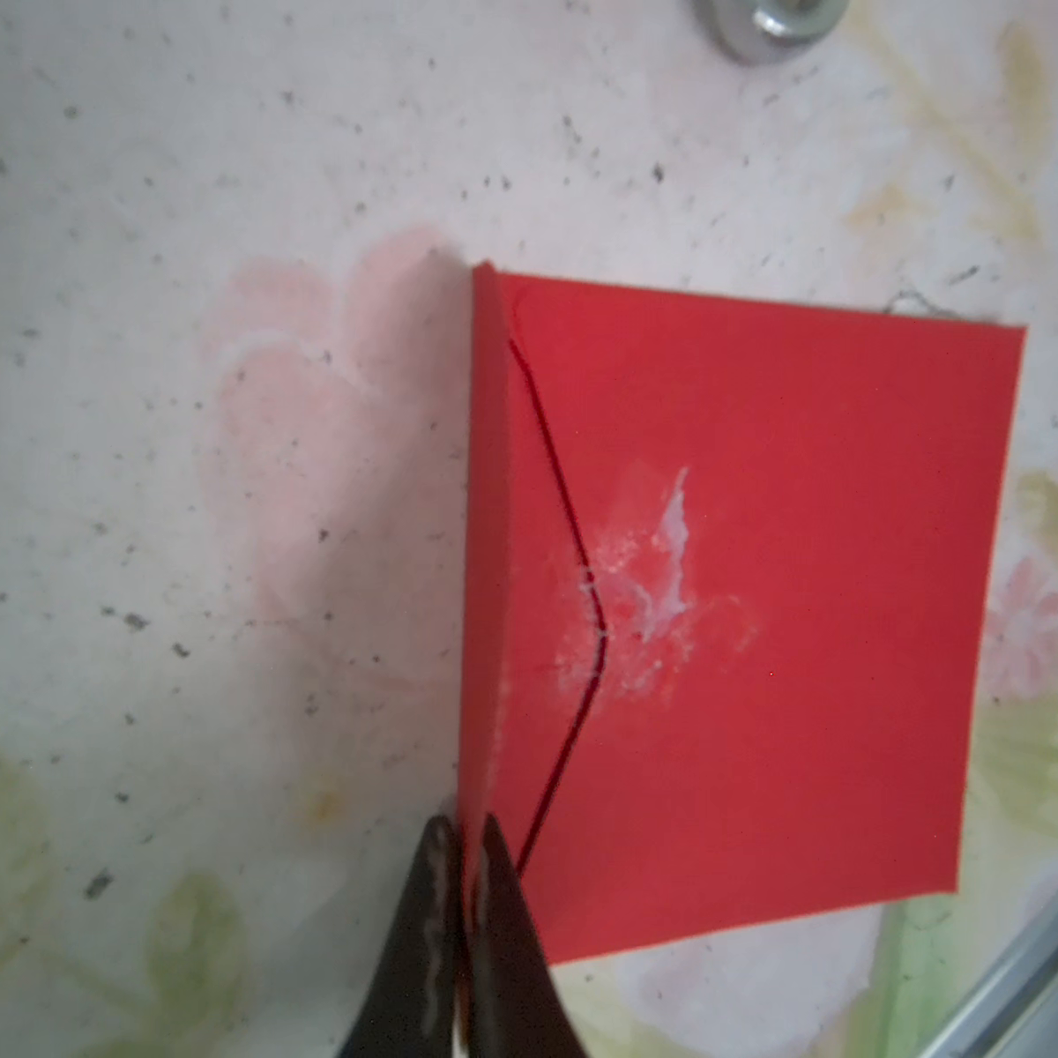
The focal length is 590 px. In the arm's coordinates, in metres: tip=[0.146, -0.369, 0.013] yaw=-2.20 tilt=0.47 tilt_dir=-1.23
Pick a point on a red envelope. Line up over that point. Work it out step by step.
Red envelope: at (734, 468)
Spot straight below the gripper: (457, 839)
Error right in the picture ≈ 0.050 m
Error up in the picture ≈ 0.057 m
Picture right, in the arm's axes = (cos(yaw), sin(yaw)) = (cos(-2.20), sin(-2.20)) = (-0.589, -0.808)
Picture up, in the arm's axes = (-sin(yaw), cos(yaw)) = (0.808, -0.589)
Move = error right × picture right + error up × picture up = 0.050 × (-0.589, -0.808) + 0.057 × (0.808, -0.589) = (0.017, -0.074) m
Target = tip + move = (0.146, -0.369) + (0.017, -0.074) = (0.163, -0.443) m
Distance to move = √(0.017² + (-0.074)²) = 0.076 m
Lined up before moving (within 0.02 m)? 0.076 ≥ 0.02, so no
